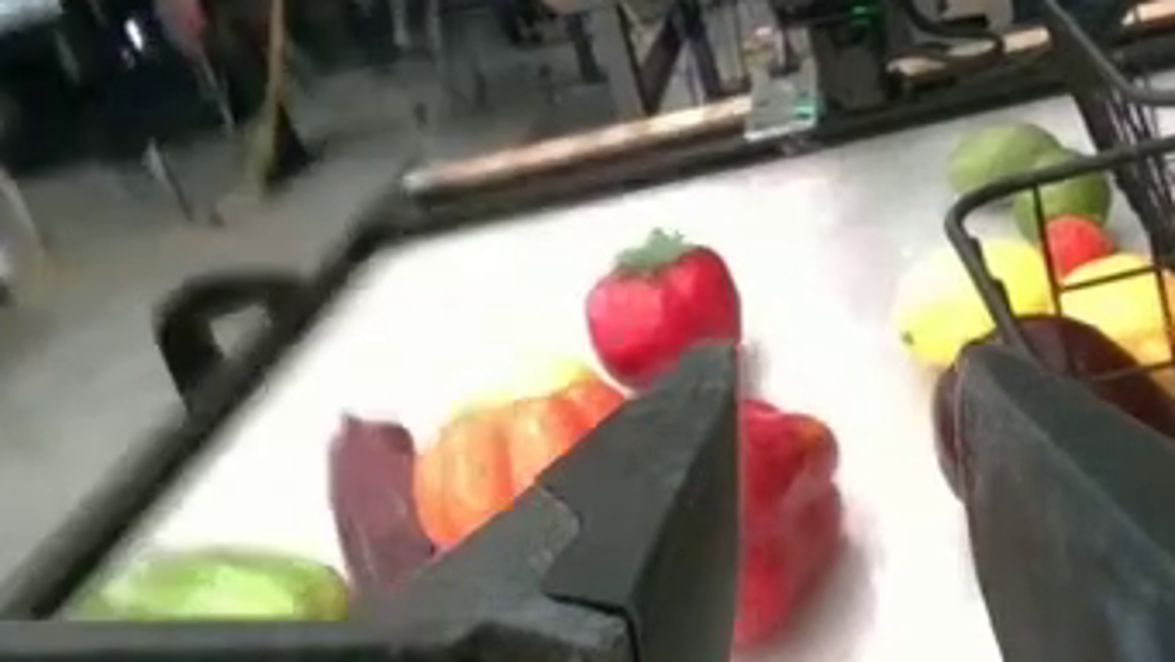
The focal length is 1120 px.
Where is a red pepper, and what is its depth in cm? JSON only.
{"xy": [790, 453], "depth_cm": 34.1}
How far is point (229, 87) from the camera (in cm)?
478.5
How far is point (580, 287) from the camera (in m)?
0.660
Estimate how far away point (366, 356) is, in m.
0.640
